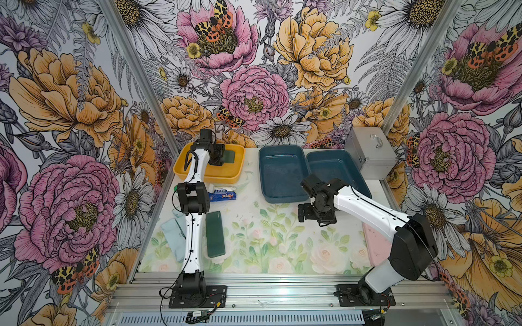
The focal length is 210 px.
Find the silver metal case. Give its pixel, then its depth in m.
(368, 147), 1.047 m
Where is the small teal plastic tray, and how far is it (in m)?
(274, 159), 1.176 m
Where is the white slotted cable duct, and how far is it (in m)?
(216, 319), 0.718 m
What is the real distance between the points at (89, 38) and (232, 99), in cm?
54.3
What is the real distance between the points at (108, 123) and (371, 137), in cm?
116.8
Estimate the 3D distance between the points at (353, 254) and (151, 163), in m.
1.017
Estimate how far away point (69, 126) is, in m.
0.592
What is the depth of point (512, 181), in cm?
56.7
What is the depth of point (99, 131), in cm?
69.9
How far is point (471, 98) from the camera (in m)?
0.676
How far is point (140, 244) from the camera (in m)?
0.922
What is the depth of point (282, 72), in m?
0.924
